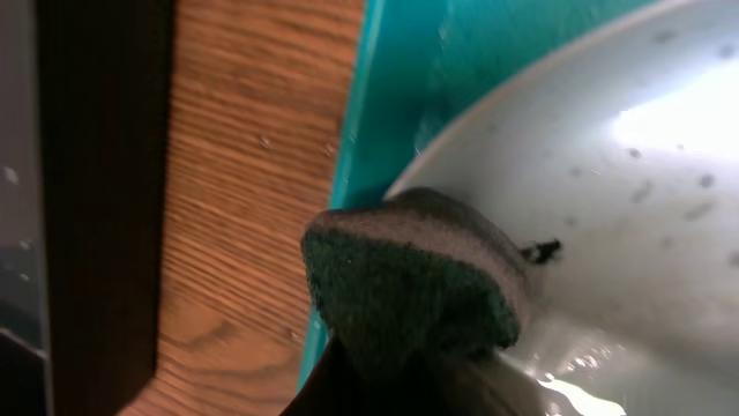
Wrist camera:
Q1. Can you tell how far the green-faced sponge at (404, 277) is from the camera? Tell me briefly.
A1. The range from the camera to the green-faced sponge at (404, 277) is 6.7 centimetres.

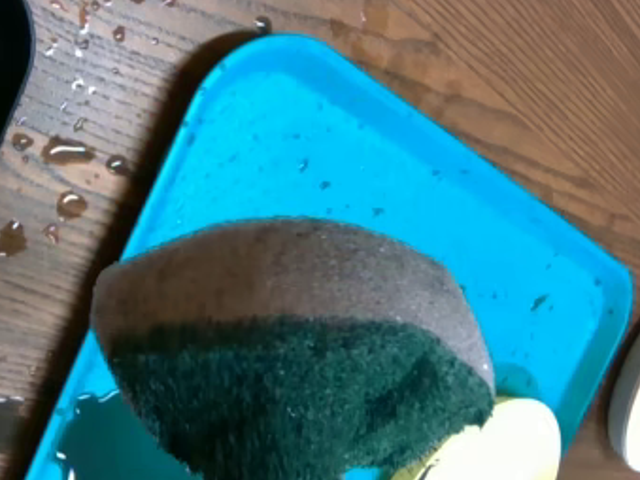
Q2. Can you tell how far the surface at (235, 471) is from the camera? Tell me briefly.
A2. The range from the camera to the surface at (235, 471) is 7.0 centimetres.

